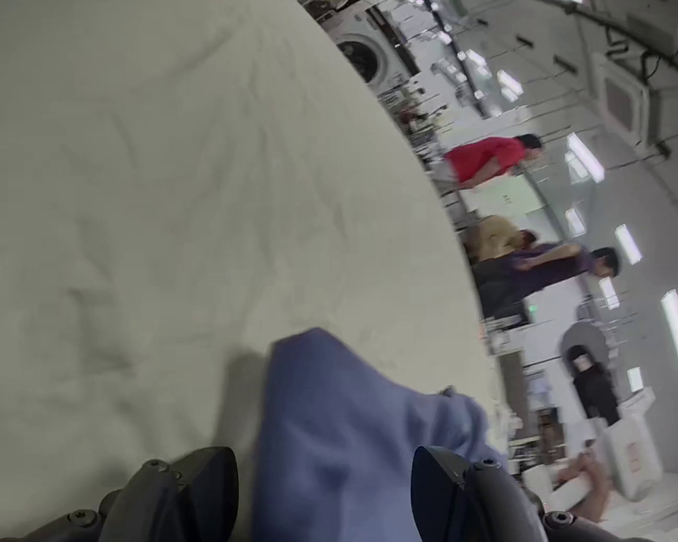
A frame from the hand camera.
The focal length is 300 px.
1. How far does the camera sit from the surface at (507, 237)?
Somewhere near 8.3 ft.
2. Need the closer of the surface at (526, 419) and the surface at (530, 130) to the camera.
It looks like the surface at (526, 419) is nearer.
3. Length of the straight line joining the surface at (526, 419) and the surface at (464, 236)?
It's about 7.9 ft.
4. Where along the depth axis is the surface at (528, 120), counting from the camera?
About 19.1 ft.
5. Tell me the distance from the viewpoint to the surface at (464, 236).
It's roughly 8.6 ft from the lens.
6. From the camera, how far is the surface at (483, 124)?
I'd say 21.4 ft.
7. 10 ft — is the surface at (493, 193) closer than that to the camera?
Nope.
